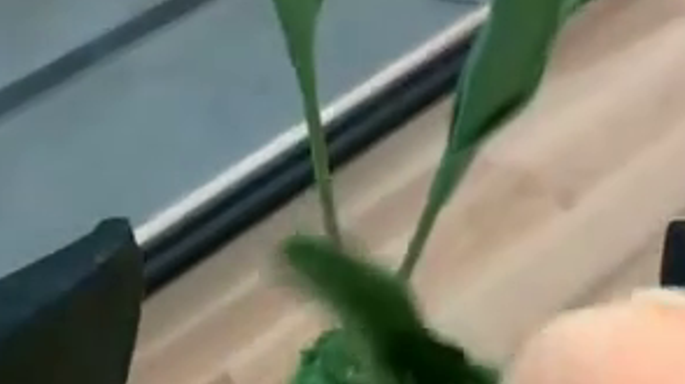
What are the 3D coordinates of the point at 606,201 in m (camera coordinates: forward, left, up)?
(0.394, -0.137, -0.004)

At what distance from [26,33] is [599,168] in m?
1.620

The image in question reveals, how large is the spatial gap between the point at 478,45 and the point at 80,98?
5.057ft

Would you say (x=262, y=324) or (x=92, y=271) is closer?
(x=92, y=271)

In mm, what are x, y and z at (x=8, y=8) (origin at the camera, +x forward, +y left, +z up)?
(1773, 805, 442)

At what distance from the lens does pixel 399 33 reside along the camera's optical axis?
159.6cm

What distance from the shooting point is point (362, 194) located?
0.415 m

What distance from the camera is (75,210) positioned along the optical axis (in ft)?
4.762

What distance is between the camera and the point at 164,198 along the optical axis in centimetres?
143.9

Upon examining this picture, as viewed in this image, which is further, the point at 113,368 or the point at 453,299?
the point at 453,299

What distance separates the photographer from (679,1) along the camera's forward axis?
45.4cm

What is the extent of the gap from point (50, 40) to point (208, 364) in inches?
59.60

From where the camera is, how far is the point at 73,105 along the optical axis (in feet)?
5.211

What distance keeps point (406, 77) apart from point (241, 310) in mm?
158

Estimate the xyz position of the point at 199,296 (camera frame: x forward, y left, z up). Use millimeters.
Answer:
(396, 74, -53)

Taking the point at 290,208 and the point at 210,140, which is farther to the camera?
the point at 210,140

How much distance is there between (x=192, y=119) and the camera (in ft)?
5.011

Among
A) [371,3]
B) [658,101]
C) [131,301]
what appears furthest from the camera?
[371,3]

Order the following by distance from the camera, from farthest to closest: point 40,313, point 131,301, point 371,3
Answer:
point 371,3, point 131,301, point 40,313

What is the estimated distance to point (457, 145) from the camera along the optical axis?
0.197m

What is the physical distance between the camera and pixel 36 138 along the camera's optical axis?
1.557 meters

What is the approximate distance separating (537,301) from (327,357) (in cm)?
12.1

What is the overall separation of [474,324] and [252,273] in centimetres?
11.5
